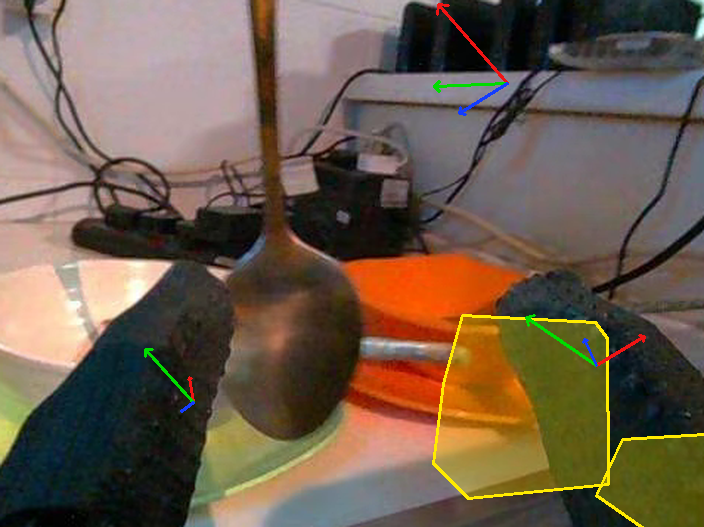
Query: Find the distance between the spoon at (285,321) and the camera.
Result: 17.4 cm.
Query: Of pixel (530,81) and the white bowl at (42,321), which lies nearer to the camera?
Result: The white bowl at (42,321).
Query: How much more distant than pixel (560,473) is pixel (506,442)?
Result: 26.5 cm.
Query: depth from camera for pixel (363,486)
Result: 29.1 cm.
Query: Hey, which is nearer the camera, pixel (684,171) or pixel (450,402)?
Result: Pixel (450,402).
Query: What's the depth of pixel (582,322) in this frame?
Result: 8.3 cm.
